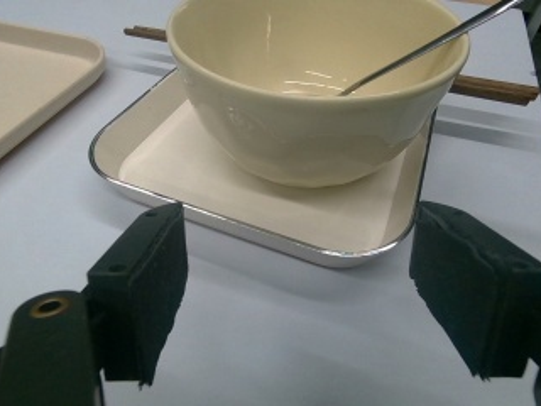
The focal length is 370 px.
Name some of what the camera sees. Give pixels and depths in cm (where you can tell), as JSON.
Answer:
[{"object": "cream bowl", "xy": [316, 93]}, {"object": "small square white plate", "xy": [164, 166], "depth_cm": 18.8}, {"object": "metal spoon", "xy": [418, 53], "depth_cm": 15.4}]

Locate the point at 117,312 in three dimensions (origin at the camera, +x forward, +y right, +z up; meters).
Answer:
(0.064, -0.027, -0.019)

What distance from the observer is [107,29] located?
0.30 meters

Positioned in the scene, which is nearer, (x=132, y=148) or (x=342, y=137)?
(x=342, y=137)

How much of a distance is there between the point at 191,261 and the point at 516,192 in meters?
0.16

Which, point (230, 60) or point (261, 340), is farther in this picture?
point (230, 60)

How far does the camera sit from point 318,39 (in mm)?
201

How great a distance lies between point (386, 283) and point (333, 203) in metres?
0.04

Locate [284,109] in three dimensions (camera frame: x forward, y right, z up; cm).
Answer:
(11.5, 0.5, 2.9)

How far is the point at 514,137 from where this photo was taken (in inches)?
8.40

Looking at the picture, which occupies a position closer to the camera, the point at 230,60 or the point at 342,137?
the point at 342,137

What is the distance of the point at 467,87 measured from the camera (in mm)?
203

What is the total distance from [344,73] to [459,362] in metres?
0.15

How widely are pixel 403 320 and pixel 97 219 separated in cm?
13.7

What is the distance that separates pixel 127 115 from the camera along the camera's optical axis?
18.7cm

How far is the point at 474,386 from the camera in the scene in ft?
0.41

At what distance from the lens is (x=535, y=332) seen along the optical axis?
0.205 feet

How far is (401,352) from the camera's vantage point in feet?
0.43
